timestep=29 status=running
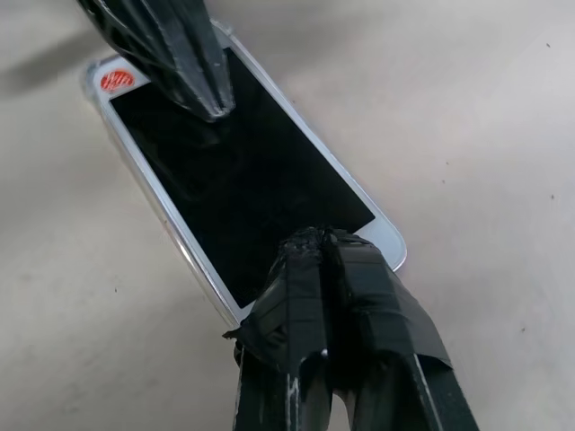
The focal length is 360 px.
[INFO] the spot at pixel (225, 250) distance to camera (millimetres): 109
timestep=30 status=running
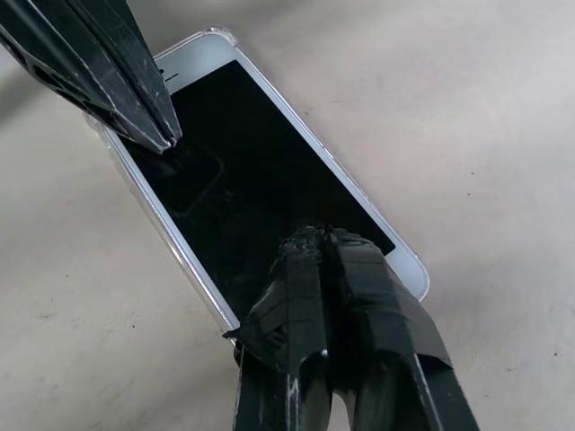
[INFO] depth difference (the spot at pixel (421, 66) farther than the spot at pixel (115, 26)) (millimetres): 50
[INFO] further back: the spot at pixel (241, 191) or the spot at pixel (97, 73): spot at pixel (241, 191)
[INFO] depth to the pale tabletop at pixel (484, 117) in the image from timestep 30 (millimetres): 131
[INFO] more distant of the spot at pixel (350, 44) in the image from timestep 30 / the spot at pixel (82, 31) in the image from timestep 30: spot at pixel (350, 44) in the image from timestep 30
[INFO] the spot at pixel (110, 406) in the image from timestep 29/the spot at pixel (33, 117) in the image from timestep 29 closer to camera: spot at pixel (110, 406) in the image from timestep 29
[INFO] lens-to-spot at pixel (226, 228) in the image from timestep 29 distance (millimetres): 111
